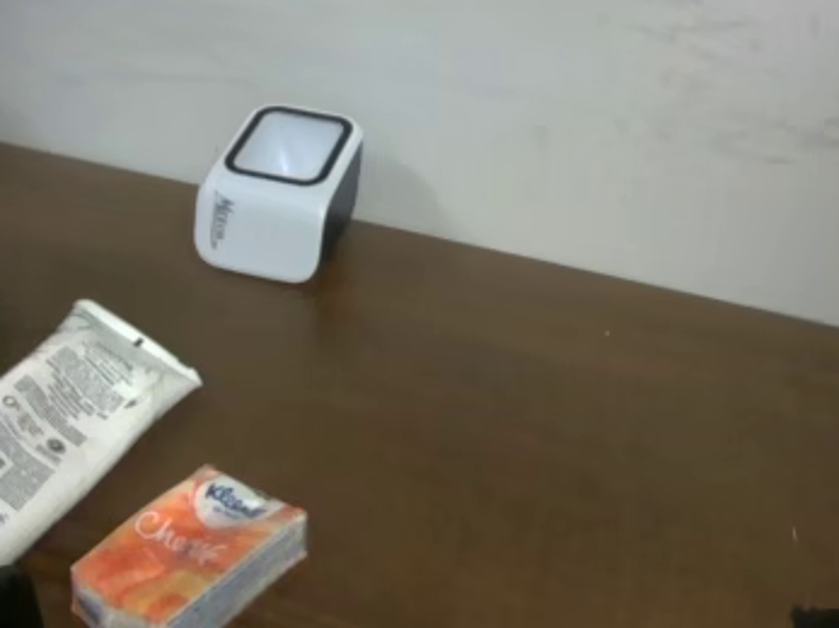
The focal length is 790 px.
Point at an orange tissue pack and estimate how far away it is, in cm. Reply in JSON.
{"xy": [192, 556], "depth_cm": 28.5}
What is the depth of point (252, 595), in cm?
29.6
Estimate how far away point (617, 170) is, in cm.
58.1
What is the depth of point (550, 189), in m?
0.602
